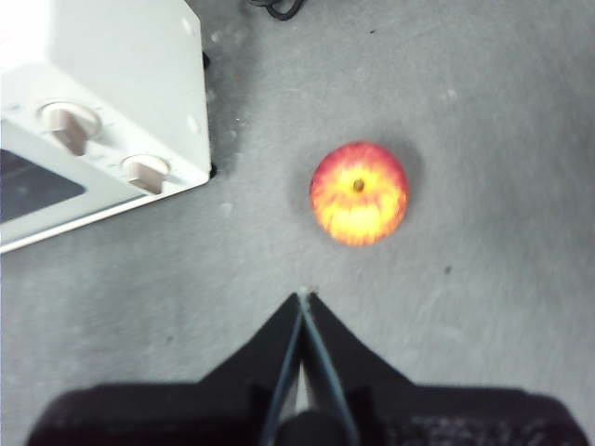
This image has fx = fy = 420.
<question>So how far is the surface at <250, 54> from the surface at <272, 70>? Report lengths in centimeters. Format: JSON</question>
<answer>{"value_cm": 4.1}</answer>
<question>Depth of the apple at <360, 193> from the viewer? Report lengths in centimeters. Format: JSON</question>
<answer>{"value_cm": 29.6}</answer>
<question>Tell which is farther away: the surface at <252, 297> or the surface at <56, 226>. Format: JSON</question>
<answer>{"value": "surface at <56, 226>"}</answer>
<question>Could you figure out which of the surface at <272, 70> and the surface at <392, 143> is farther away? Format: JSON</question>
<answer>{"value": "surface at <272, 70>"}</answer>
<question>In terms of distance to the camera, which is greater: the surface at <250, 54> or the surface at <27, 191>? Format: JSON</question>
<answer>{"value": "surface at <250, 54>"}</answer>
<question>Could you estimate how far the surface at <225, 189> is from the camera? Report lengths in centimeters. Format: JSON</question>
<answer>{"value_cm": 41.5}</answer>
